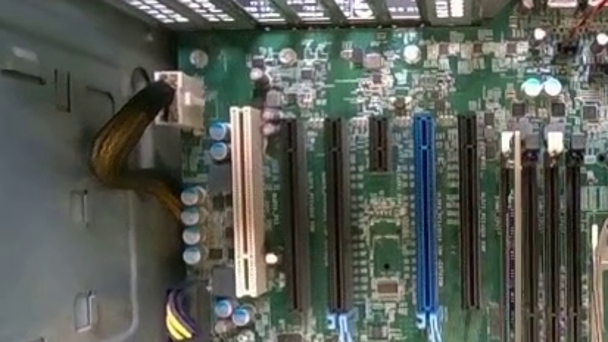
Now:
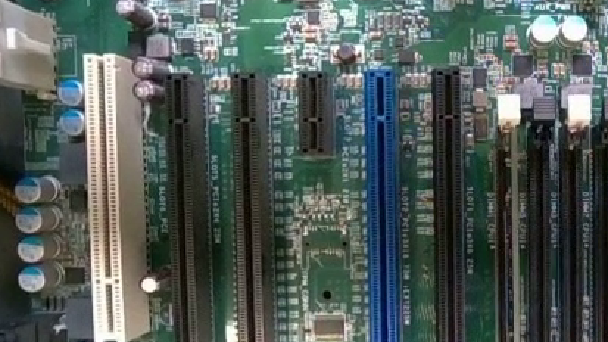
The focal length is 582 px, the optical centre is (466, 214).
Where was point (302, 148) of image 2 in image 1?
[371, 167]
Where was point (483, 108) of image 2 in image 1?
[492, 139]
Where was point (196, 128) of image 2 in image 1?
[300, 155]
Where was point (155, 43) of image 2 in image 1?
[271, 96]
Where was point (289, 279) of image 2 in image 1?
[361, 255]
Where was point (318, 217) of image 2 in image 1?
[380, 213]
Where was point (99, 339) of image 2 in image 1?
[239, 295]
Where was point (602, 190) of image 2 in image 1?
[572, 194]
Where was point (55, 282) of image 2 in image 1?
[203, 258]
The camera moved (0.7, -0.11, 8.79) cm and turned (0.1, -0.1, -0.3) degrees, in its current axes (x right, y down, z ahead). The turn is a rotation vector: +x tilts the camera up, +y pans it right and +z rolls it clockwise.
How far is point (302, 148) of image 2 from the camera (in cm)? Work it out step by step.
Same point in image 1: (371, 167)
Lens distortion: small
With the camera's turn undone = (371, 167) rotated by (-0.1, 0.1, 0.3) degrees = (372, 168)
Shift in x = 372 - 302 = 70 px
Pixels from centre = 372 - 466 = -94 px
Depth = (focal length * move right - pixels from centre * move ahead) / shift = (582 * 0.7 - (-94) * 8.79) / 70 = (407.4 - (-826.26)) / 70 = 1233.66 / 70 = 17.6 cm
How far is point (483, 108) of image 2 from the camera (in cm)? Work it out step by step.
Same point in image 1: (492, 139)
Lens distortion: small
With the camera's turn undone = (492, 139) rotated by (-0.1, 0.1, 0.3) degrees = (493, 140)
Shift in y = 140 - 108 = 32 px
Pixels from centre = 140 - 214 = -74 px
Depth = (focal length * move down - pixels from centre * move ahead) / shift = (582 * (-0.11) - (-74) * 8.79) / 32 = (-64.02 - (-650.46)) / 32 = 586.44 / 32 = 18.3 cm
